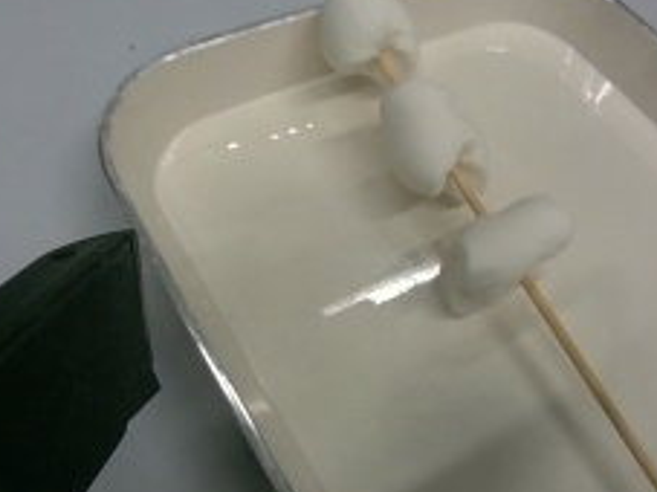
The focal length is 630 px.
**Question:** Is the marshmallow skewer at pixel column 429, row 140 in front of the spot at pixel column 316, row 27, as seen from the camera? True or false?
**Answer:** true

